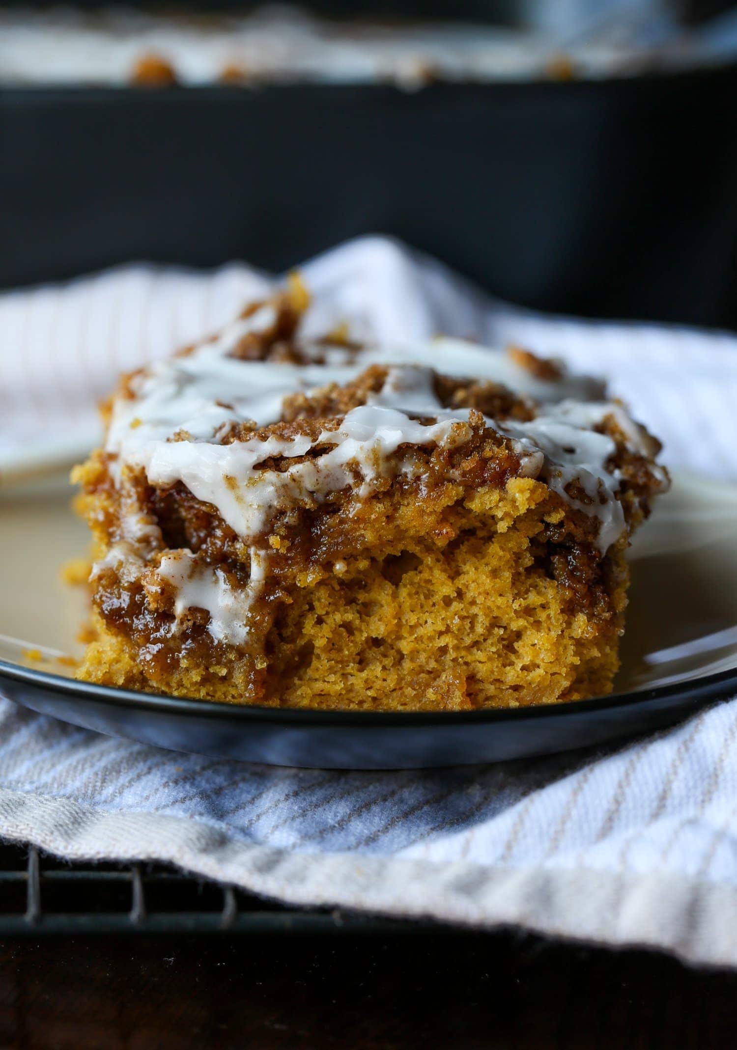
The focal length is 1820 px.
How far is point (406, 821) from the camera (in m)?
0.252
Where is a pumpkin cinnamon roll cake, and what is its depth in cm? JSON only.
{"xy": [359, 522], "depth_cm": 25.4}
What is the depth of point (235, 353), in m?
0.303
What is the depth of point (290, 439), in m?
0.257
